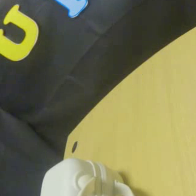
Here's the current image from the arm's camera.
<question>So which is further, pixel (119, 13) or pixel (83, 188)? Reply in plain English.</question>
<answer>Pixel (119, 13) is farther.</answer>
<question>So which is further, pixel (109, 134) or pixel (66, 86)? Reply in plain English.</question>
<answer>Pixel (66, 86) is farther.</answer>
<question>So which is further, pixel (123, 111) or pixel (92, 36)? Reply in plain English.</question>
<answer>Pixel (92, 36) is farther.</answer>
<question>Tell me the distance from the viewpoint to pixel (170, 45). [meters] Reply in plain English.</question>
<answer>0.634 meters or so.</answer>
